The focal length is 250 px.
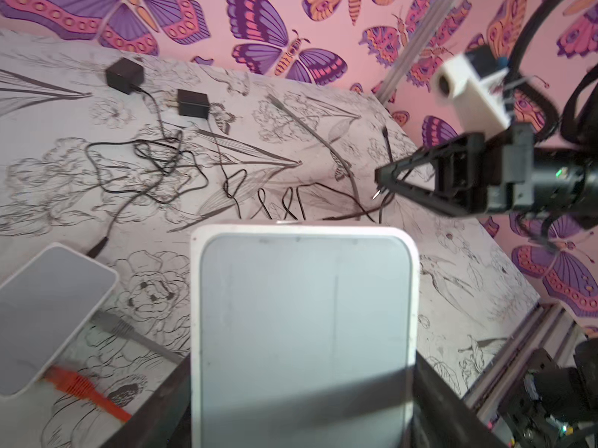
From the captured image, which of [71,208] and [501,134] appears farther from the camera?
[71,208]

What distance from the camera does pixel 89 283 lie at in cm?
23.7

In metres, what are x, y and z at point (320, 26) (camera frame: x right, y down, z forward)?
(0.053, -0.448, 0.600)

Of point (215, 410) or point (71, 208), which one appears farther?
point (71, 208)

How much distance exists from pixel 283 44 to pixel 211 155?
1.206 ft

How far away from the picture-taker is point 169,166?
361 millimetres

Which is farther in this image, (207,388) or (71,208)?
(71,208)

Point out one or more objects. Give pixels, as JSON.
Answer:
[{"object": "thin black cable plug", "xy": [376, 194]}]

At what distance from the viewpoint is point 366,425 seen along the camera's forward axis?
77mm

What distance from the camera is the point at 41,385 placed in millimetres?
207

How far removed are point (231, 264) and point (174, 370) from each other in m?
0.039

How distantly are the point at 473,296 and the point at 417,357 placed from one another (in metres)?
0.504

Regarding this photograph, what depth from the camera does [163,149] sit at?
1.225ft

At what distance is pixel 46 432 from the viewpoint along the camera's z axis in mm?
195

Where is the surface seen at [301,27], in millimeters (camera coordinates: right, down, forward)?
(6, -431, 582)

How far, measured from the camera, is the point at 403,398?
7.7 cm

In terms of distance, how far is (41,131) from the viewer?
31.2 cm

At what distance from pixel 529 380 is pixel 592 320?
0.328 m
